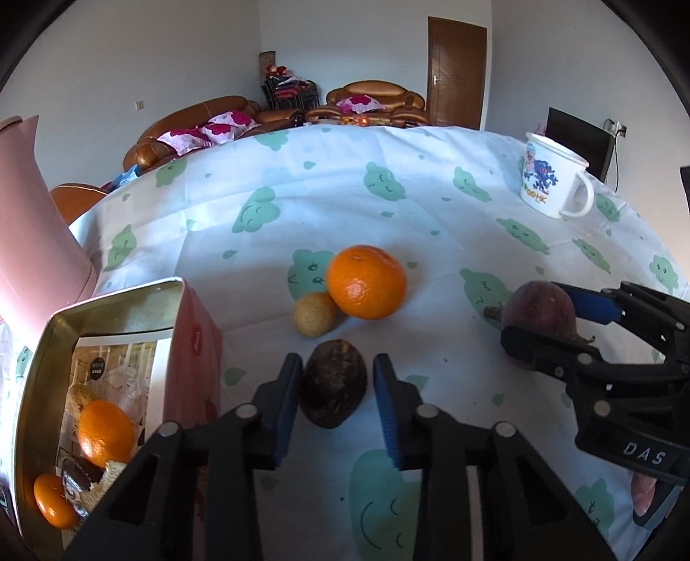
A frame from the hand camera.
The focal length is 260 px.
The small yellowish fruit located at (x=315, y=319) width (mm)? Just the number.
25

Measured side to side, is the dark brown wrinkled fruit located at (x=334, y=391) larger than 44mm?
nope

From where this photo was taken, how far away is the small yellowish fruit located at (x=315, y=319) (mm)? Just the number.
141

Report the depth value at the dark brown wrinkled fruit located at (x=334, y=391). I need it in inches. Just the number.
3.9

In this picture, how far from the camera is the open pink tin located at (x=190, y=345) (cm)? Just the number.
10.9

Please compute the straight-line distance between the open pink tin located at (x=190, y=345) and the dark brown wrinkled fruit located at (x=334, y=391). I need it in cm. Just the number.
7.1

